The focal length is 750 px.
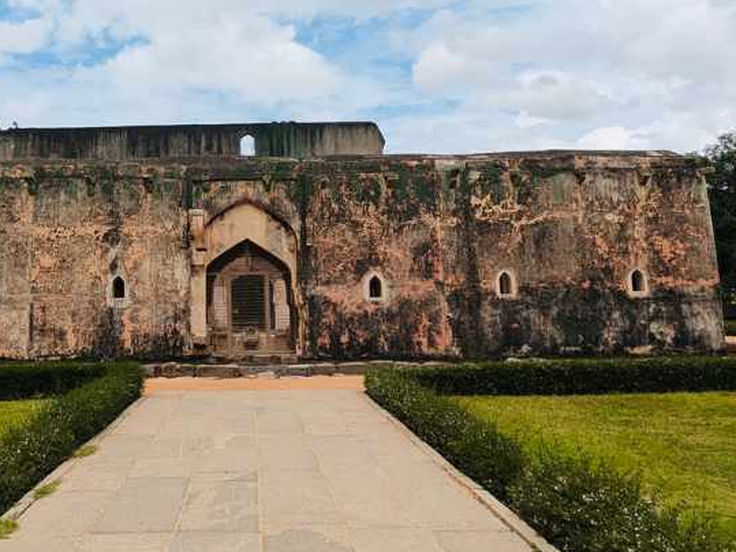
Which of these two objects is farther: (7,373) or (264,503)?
(7,373)

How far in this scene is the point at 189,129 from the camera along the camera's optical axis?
2403cm

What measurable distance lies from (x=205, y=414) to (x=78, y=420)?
2842 mm

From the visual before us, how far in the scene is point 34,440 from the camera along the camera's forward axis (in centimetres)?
870

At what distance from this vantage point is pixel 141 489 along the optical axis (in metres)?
8.17

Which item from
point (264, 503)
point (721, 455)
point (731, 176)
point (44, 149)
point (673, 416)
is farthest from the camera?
point (731, 176)

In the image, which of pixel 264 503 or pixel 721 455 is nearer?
pixel 264 503

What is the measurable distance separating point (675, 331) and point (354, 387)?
364 inches

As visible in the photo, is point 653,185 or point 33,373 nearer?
point 33,373

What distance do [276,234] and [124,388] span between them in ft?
23.6

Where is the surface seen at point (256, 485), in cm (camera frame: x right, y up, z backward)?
(-128, -222, -850)

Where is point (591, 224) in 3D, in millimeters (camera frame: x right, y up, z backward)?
(5598, 1459, -20739)

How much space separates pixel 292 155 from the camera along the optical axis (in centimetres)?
2486

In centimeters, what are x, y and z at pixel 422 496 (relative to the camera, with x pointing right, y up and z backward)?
(46, -216, -822)

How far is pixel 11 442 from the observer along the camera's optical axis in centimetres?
850

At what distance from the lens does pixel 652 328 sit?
20983mm

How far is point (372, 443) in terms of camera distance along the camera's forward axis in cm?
1068

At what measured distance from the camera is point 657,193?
2109 centimetres

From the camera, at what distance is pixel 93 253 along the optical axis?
18.9m

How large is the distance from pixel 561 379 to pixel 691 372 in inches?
107

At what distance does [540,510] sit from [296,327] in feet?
42.3

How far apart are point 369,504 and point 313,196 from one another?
1270 cm

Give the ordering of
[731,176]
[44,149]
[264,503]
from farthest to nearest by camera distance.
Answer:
[731,176] > [44,149] > [264,503]
